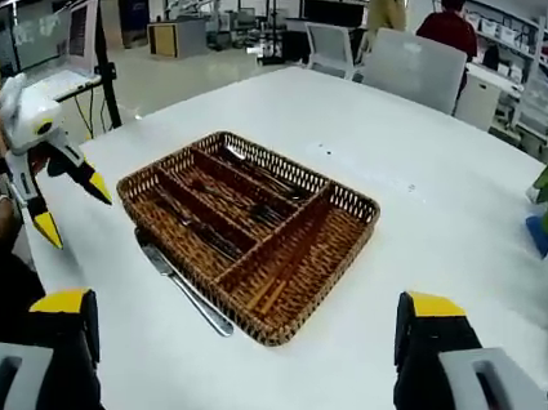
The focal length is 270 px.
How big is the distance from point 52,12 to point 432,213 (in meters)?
7.59

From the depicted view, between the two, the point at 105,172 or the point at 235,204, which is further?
the point at 105,172

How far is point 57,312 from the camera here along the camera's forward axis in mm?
72

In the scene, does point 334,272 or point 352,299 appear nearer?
point 334,272

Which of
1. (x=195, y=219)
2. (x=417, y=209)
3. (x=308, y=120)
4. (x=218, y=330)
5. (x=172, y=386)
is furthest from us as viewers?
(x=308, y=120)

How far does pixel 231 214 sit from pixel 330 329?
230 mm

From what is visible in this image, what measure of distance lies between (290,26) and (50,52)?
5.54 m

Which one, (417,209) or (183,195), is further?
(417,209)

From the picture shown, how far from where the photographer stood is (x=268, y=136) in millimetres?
630

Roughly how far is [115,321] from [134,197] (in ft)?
0.76

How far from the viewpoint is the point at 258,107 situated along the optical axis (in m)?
0.76

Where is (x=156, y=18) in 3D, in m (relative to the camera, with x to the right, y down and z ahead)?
(-2.691, -4.384, 4.887)

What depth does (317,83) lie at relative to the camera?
0.97 m

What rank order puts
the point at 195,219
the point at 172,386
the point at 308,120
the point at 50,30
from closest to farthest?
the point at 172,386 → the point at 195,219 → the point at 308,120 → the point at 50,30

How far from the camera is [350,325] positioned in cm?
30.5

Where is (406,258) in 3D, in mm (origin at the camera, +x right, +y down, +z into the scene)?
(205, 86, 380)

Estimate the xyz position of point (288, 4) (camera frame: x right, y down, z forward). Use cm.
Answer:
(43.8, -430.5, 474.8)

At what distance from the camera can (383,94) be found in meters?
0.92

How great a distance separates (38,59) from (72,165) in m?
7.02

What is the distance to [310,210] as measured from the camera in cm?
40.5

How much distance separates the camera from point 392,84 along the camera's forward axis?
3.302 feet

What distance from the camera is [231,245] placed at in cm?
38.0

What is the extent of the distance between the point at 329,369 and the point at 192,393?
0.494 feet
